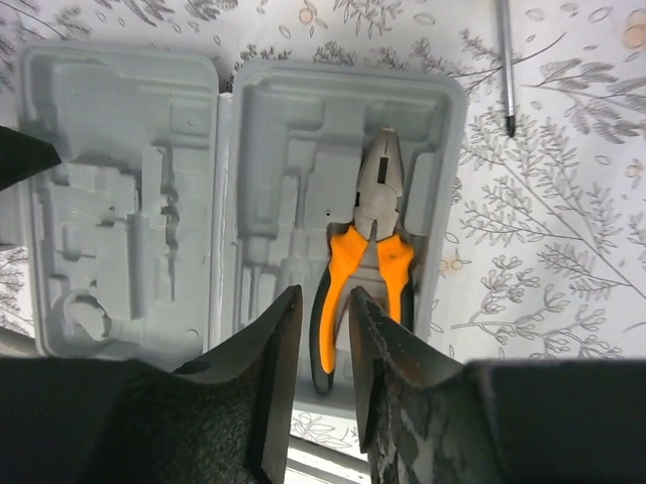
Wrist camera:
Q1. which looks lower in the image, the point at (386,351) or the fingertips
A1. The point at (386,351).

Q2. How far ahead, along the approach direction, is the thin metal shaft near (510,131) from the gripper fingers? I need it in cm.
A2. 10.4 centimeters.

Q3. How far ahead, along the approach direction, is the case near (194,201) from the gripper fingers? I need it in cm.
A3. 9.9 centimeters.

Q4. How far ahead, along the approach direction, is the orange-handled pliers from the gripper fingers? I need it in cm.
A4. 7.8 centimeters.

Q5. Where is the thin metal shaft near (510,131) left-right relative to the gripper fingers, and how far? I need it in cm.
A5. 10.0 centimeters right.

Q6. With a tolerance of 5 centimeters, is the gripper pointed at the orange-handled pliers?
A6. Yes.

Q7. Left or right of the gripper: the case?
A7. Left.

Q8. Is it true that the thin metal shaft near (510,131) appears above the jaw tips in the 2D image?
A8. Yes.

